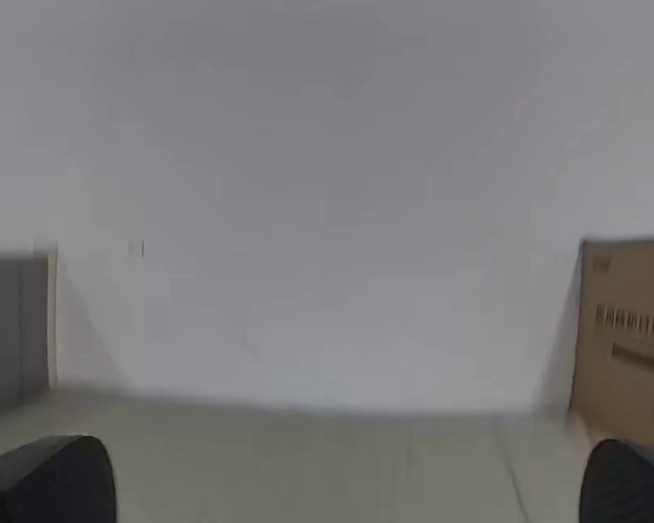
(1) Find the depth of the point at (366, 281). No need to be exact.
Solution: 119 centimetres.
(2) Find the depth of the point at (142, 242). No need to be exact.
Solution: 119 centimetres.
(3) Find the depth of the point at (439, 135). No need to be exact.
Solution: 119 centimetres.
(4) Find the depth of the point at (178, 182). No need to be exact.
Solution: 119 centimetres.
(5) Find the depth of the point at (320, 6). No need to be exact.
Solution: 118 centimetres.
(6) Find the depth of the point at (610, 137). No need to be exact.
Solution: 118 centimetres.
